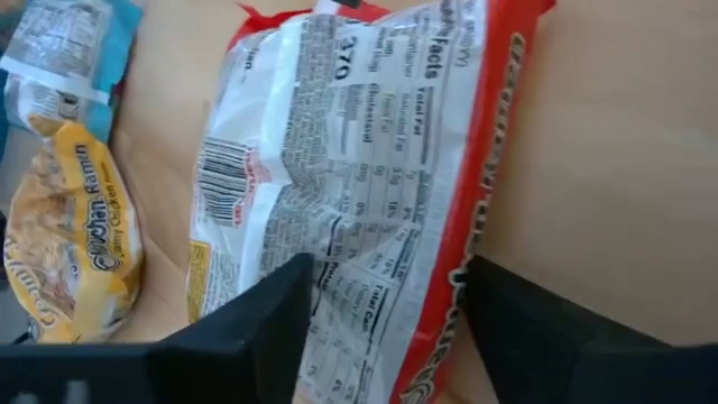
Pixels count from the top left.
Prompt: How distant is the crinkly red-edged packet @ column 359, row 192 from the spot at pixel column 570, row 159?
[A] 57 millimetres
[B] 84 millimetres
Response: [A] 57 millimetres

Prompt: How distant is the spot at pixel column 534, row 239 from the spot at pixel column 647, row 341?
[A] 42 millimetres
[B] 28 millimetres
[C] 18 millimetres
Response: [A] 42 millimetres

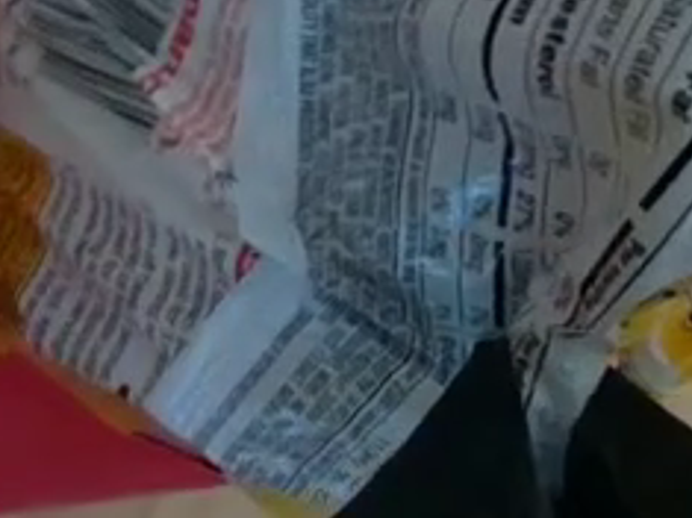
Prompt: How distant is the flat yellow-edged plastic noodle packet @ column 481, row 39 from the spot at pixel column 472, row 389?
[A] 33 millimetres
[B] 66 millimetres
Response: [A] 33 millimetres

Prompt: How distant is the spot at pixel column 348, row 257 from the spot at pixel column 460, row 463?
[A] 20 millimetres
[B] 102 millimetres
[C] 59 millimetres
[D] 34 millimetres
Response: [D] 34 millimetres

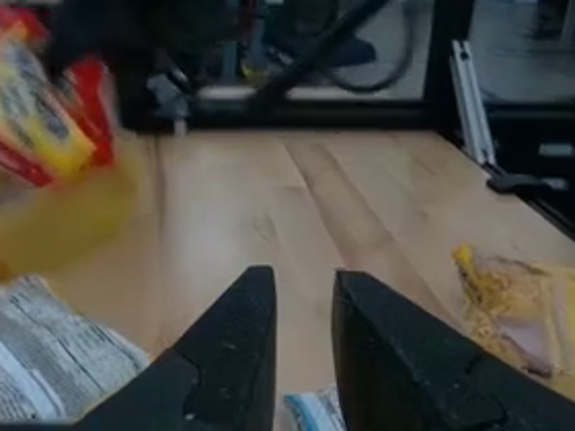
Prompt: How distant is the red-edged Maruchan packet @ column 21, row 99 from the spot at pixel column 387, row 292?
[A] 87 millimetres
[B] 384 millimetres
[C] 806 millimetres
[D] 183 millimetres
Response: [B] 384 millimetres

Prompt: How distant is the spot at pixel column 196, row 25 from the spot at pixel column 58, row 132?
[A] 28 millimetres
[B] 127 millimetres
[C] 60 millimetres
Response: [B] 127 millimetres

